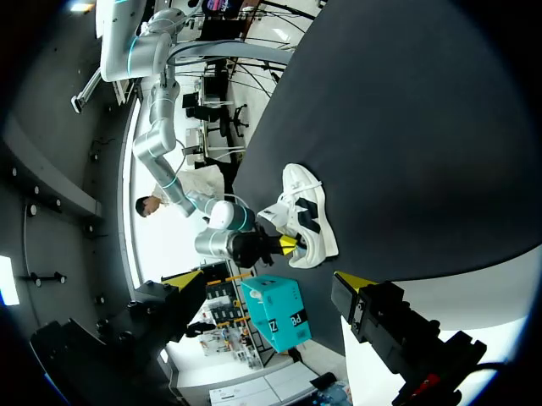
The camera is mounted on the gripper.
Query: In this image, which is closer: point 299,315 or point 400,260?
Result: Point 400,260.
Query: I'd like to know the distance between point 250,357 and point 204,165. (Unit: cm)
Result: 365.4 centimeters.
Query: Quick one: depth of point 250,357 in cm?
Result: 265.4 centimeters.
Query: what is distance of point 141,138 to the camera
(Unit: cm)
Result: 54.4 centimeters.
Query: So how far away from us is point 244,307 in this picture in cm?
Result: 306.1 centimeters.
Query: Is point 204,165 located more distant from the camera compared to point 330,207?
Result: Yes.
